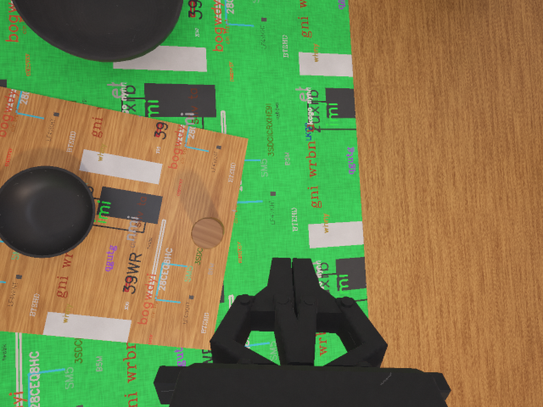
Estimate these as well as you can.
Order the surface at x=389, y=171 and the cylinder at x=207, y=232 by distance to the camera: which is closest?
cylinder at x=207, y=232
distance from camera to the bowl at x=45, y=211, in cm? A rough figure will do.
32
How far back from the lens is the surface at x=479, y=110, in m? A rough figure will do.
1.46
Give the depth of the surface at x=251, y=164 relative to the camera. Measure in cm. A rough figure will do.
37
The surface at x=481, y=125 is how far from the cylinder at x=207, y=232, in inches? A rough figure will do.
69
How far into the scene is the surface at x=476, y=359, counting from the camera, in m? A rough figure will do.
1.39
